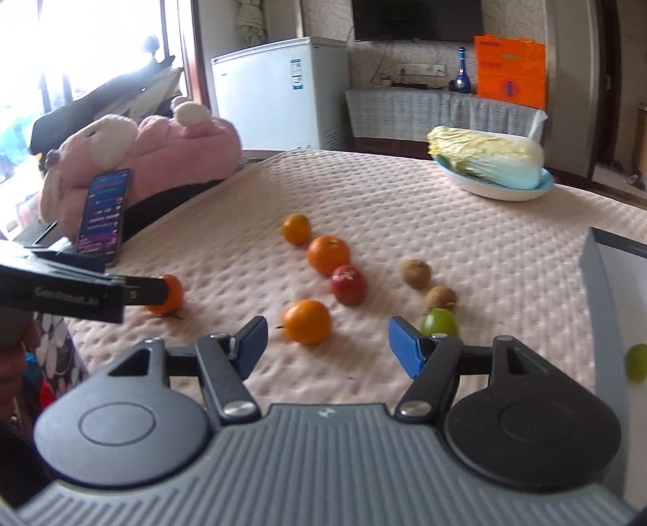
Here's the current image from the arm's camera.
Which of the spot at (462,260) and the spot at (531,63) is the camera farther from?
the spot at (531,63)
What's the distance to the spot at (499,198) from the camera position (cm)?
36.4 cm
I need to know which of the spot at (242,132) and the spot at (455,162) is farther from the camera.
the spot at (242,132)
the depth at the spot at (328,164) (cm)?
53.3 cm
